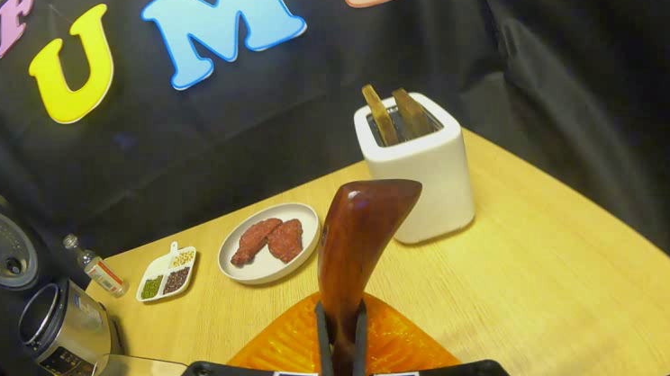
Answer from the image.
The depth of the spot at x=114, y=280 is 50.2 cm.
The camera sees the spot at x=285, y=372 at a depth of 7.1 cm.
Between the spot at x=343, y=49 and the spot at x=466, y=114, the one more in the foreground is the spot at x=343, y=49.
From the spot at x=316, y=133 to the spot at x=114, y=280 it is 67.3 cm.
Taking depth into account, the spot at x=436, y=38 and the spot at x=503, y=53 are 24.3 cm apart.
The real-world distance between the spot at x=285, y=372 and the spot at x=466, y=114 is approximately 90.8 cm.
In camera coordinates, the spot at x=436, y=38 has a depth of 68.2 cm.
